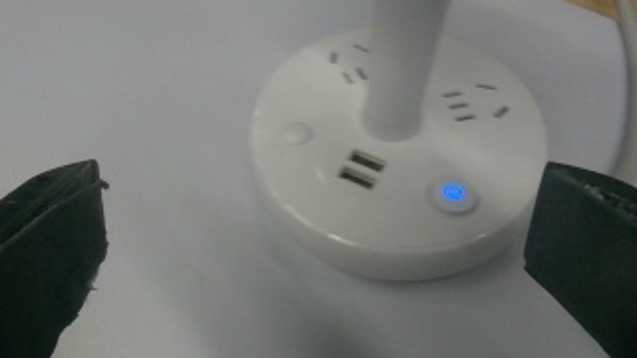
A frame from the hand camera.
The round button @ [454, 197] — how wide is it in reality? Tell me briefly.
To fit around the round button @ [454, 197], the fingers should spread 1.5 cm.

